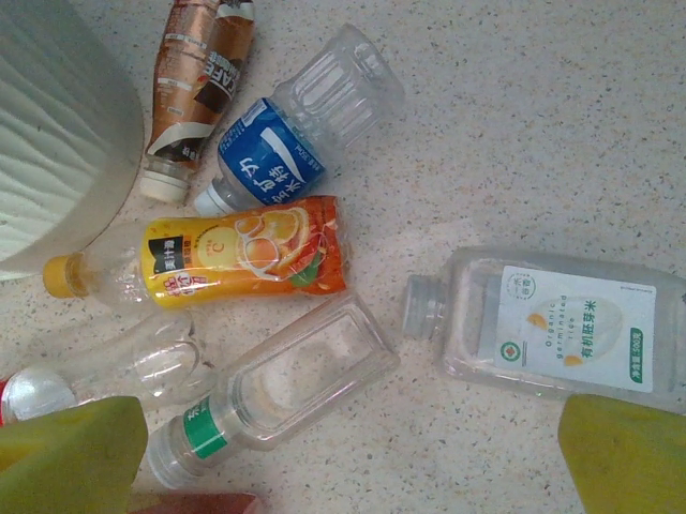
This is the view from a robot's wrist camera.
**Question:** Under 630 mm from the camera, the spot at column 668, row 63? True or false?
**Answer:** True

**Question:** Could you estimate how far the bench seen at column 536, row 129 is from the camera (millimetres)?
**Answer:** 316 mm

**Question:** What's the depth of the spot at column 399, row 446 in this frame (millimetres)?
**Answer:** 282 mm

**Question:** Need to know if the spot at column 504, row 348 is further from the camera than the spot at column 567, row 243. True or false?
**Answer:** False

**Question:** Between the bench seen at column 536, row 129 and the spot at column 295, row 372, how far is it (millimetres)?
**Answer:** 251 mm

**Question:** In this image, which is closer: the spot at column 295, row 372 or the spot at column 89, row 201?
**Answer:** The spot at column 295, row 372

**Question:** What is the true 3D distance from the spot at column 404, row 375 to the spot at column 668, row 63 (millimetres)?
**Answer:** 310 mm

**Question:** Need depth of the spot at column 404, row 375 from the camera. (in millimetres)
**Answer:** 291 mm

